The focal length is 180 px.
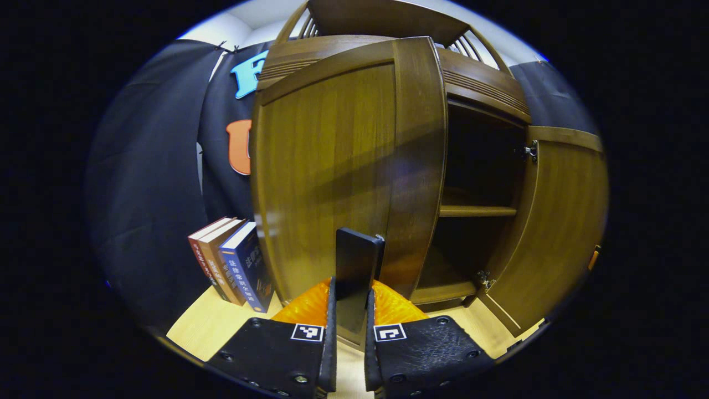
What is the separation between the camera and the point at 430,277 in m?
0.40

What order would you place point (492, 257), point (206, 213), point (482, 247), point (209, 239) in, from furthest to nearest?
point (206, 213)
point (482, 247)
point (492, 257)
point (209, 239)

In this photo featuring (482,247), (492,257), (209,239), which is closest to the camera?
(209,239)

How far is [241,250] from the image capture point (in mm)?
293

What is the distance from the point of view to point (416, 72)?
93 millimetres

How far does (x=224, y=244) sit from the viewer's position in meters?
0.28

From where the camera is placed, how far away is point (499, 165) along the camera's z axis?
31.9 cm

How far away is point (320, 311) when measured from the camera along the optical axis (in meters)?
0.08

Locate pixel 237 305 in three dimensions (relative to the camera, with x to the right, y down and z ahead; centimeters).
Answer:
(-33.3, 33.9, 34.2)

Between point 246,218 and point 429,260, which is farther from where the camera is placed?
point 246,218

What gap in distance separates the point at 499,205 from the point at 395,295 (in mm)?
334

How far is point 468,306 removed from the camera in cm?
34.7

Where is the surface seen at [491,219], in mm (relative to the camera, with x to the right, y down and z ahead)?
(356, 51, 354)

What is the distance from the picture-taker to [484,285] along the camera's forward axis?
30.1 cm

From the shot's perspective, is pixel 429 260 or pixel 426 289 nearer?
pixel 426 289

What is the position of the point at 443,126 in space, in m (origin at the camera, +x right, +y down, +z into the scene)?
(0.064, -0.060, 0.103)

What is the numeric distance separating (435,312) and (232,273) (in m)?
0.53

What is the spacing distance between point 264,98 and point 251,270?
0.38 m

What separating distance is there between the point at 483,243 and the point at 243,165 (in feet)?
2.95

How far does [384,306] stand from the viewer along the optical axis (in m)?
0.09

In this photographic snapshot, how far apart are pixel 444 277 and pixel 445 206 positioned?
0.893 feet

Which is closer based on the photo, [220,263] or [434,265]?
[220,263]

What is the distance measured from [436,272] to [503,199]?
28.3cm
